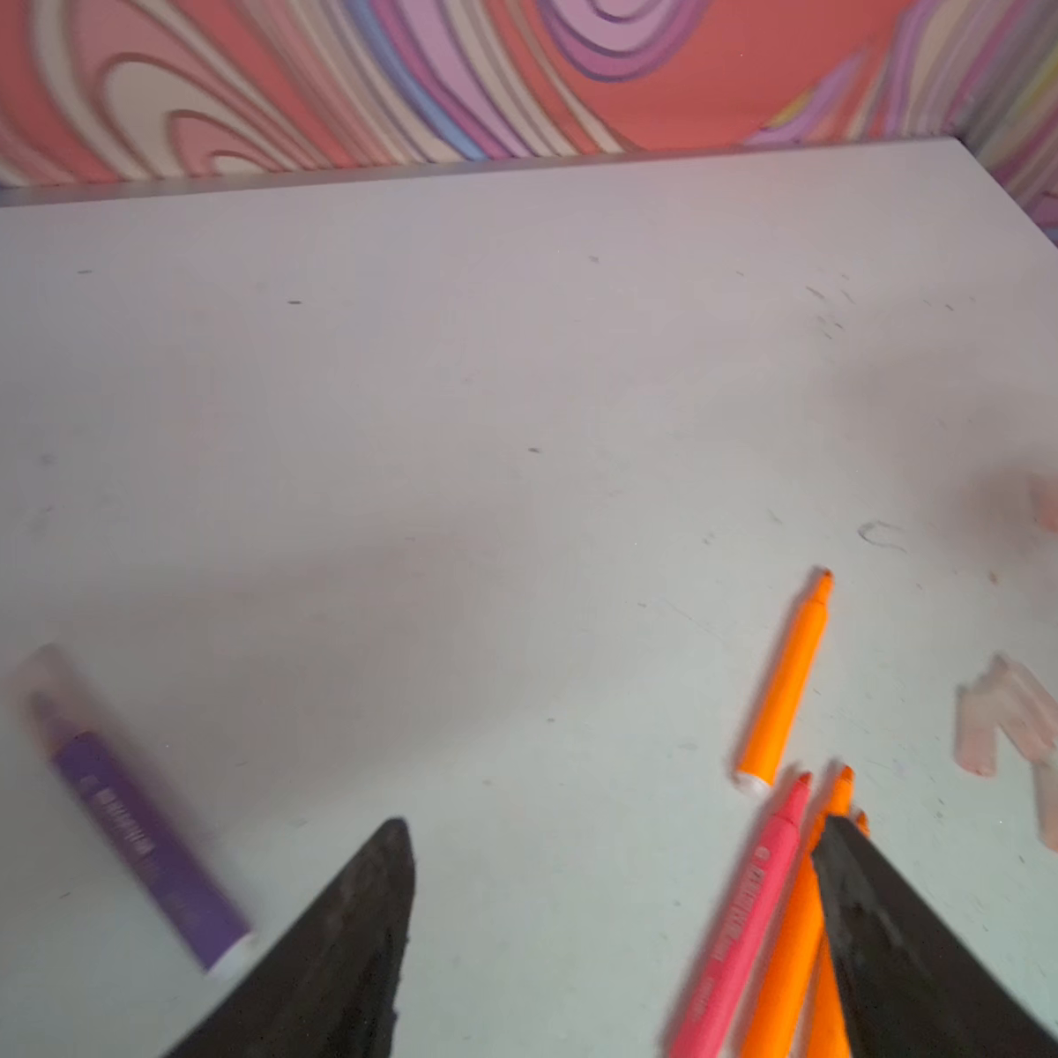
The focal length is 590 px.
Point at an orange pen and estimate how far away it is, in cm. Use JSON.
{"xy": [764, 747], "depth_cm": 27.4}
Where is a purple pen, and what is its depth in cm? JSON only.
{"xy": [48, 689], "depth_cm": 23.1}
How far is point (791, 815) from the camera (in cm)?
26.4
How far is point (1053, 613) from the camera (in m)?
0.362
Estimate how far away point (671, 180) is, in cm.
47.4
